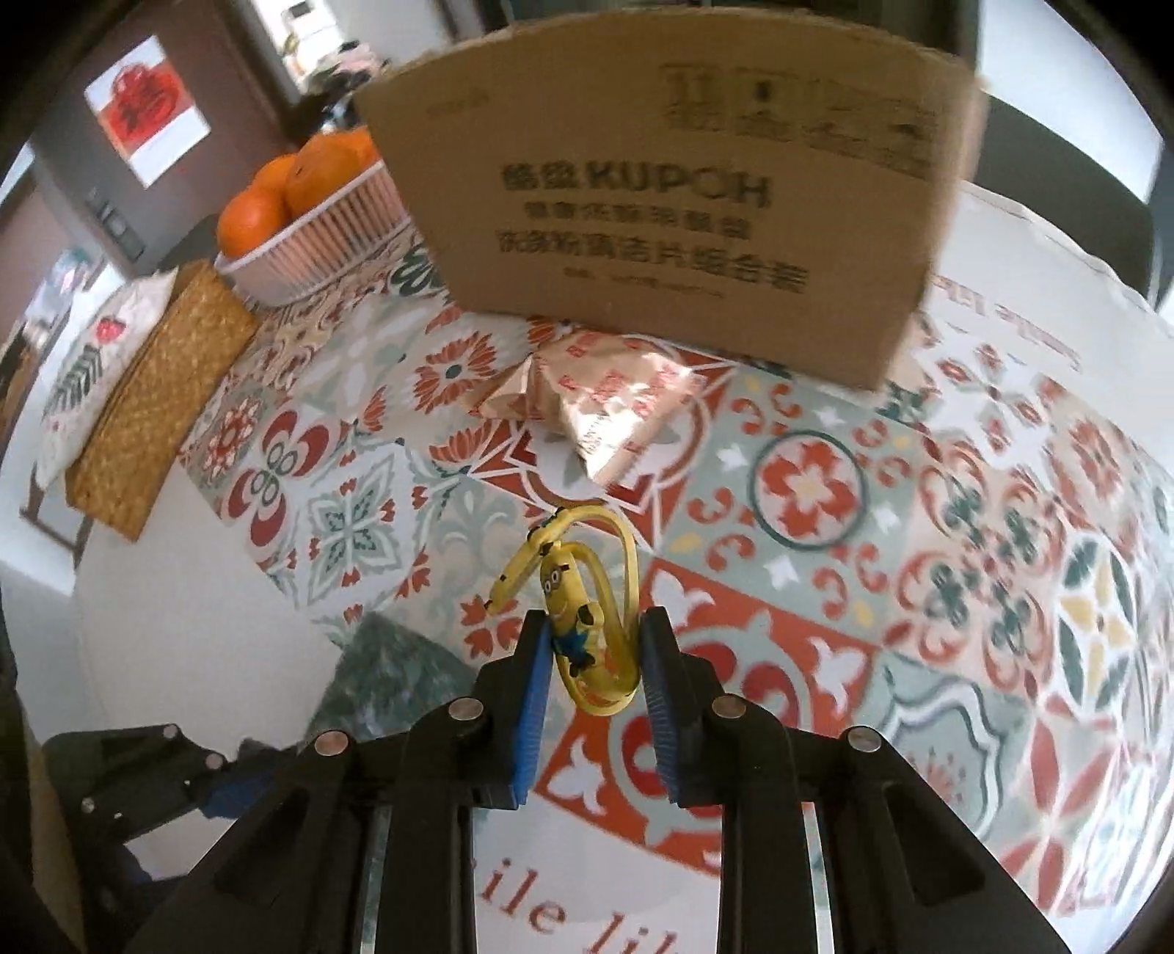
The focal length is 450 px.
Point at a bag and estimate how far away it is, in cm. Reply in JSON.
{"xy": [609, 396], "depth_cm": 17.1}
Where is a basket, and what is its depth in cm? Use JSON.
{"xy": [322, 227], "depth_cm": 26.3}
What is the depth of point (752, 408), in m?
0.186
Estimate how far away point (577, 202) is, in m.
0.146
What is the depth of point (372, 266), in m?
0.312
